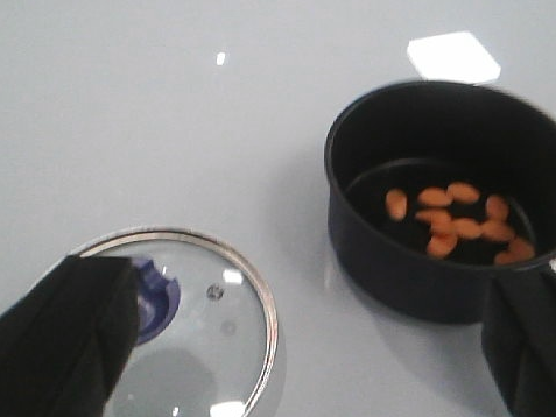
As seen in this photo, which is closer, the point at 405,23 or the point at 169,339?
the point at 169,339

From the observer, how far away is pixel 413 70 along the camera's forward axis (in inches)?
21.75

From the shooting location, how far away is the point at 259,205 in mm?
454

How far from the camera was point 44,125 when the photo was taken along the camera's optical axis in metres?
0.513

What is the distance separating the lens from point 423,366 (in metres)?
0.375

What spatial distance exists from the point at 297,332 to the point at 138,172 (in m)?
0.191

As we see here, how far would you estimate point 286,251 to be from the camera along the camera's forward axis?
42.8cm

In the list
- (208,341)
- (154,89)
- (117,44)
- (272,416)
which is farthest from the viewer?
(117,44)

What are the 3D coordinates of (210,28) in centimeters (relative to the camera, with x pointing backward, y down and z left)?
(-59.9, -18.9, 7.1)

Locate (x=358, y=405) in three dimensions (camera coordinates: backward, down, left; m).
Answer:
(-0.362, 0.121, -0.050)

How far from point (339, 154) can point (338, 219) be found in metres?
0.057

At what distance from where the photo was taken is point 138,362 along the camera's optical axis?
15.12 inches

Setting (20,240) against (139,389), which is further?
(20,240)

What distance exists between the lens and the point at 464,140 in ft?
1.440

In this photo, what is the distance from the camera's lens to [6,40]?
23.16 inches

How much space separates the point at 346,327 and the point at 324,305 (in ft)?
0.071

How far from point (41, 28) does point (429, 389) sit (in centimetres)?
50.7

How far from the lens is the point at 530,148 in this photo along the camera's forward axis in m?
0.401

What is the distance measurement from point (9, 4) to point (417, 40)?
1.430 ft

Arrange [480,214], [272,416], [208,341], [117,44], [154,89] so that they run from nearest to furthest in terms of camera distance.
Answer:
[272,416] < [208,341] < [480,214] < [154,89] < [117,44]

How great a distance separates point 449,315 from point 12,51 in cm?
47.8

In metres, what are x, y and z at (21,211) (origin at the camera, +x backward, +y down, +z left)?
(-0.457, 0.001, 0.195)

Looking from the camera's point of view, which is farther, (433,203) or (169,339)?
(433,203)
